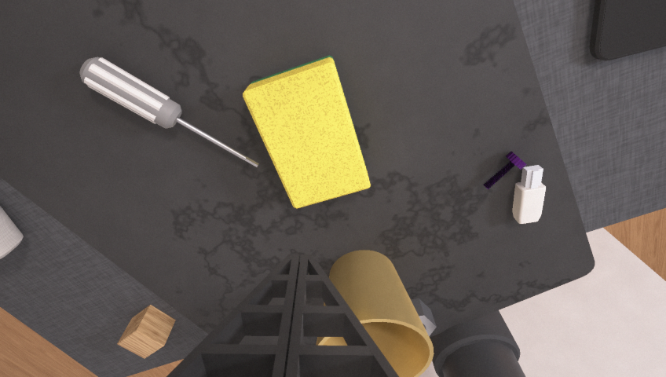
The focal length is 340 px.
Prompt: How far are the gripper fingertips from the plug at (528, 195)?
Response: 204 millimetres

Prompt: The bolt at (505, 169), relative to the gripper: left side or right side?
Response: right

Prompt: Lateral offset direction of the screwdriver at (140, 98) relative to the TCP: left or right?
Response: left

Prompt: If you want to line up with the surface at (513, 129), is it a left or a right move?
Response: right

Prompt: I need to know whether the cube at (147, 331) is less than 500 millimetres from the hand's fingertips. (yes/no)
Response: yes

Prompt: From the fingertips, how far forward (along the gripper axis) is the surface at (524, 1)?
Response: 129 millimetres

